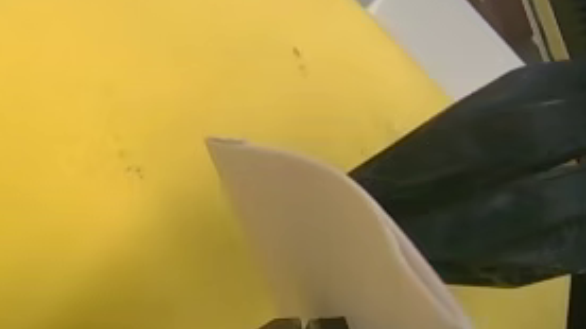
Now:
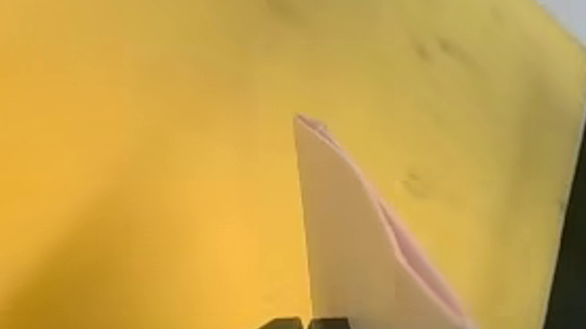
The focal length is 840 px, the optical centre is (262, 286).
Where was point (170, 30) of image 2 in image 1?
[175, 268]
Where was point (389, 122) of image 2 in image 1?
hidden
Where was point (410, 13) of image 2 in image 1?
hidden
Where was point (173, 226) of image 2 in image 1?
out of view
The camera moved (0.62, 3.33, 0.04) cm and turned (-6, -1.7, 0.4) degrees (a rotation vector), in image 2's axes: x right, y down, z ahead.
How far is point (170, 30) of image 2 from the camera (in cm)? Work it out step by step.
Same point in image 1: (175, 268)
Lens distortion: small
Without the rotation = (175, 268) rotated by (6, 1.7, -0.4) degrees = (199, 180)
Shift in y = 180 - 30 = 150 px
Pixels from centre = 180 - 286 = -106 px
Depth = (focal length * move down - pixels from centre * move ahead) / shift = (840 * 3.33 - (-106) * 0.04) / 150 = (2797.2 - (-4.24)) / 150 = 2801.44 / 150 = 18.7 cm
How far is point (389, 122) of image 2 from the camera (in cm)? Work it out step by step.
Same point in image 1: hidden, so can't triangulate
Estimated depth ≈ 22.8 cm
